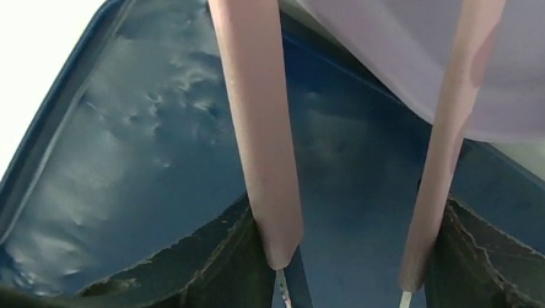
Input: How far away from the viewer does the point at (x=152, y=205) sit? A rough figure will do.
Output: 178 millimeters.
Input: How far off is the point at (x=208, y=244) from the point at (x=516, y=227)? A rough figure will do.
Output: 117 millimeters.
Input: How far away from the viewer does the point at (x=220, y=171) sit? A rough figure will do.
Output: 164 millimeters.
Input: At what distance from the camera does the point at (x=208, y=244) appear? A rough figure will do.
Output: 98 millimeters.
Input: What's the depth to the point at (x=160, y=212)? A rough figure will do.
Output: 180 millimeters.
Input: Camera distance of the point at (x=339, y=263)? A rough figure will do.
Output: 191 millimeters.
